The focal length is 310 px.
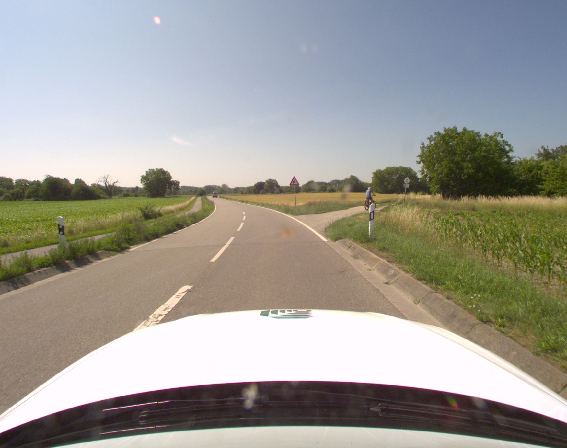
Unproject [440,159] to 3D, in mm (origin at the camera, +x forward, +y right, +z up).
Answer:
(43421, 21954, 8897)

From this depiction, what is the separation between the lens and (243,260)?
731 centimetres

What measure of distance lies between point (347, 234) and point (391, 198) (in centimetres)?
3219

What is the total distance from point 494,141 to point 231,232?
4755cm

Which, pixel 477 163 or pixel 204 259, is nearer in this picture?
pixel 204 259

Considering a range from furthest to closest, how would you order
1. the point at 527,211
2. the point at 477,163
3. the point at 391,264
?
the point at 477,163
the point at 527,211
the point at 391,264

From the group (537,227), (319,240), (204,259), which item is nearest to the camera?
(204,259)

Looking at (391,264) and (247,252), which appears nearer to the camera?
(391,264)

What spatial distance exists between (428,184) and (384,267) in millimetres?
45051

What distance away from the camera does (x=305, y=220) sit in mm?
16854

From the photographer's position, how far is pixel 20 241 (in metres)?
12.1

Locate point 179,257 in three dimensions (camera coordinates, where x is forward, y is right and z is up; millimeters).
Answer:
(8079, -2630, -815)

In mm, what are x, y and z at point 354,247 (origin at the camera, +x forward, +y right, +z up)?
(8073, 1784, -562)

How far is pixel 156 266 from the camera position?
730cm

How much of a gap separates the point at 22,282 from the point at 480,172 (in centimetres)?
4619

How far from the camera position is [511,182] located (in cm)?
4026

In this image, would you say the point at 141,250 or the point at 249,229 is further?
the point at 249,229

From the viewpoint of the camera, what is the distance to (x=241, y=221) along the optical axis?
18.2 meters

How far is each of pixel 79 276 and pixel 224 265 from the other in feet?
10.1

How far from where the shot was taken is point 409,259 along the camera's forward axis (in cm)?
599

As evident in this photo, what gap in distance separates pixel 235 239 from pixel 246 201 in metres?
46.6

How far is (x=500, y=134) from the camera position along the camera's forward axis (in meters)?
43.5

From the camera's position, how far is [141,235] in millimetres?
11606
